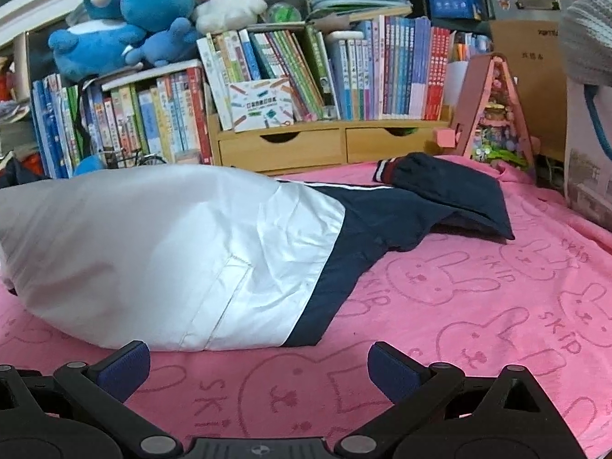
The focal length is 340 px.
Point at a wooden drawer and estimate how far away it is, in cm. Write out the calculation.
Position in the image: (258, 152)
Endpoints: (281, 132), (284, 170)
Apparent size = sqrt((284 - 281)^2 + (170 - 132)^2) = 38 px
Physical size: about 7.2 cm
Distance from the camera = focal length * physical size / apparent size = 340 * 7.2 / 38 = 64.4 cm
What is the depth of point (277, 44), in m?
0.584
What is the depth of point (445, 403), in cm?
6.9
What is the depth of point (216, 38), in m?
0.571
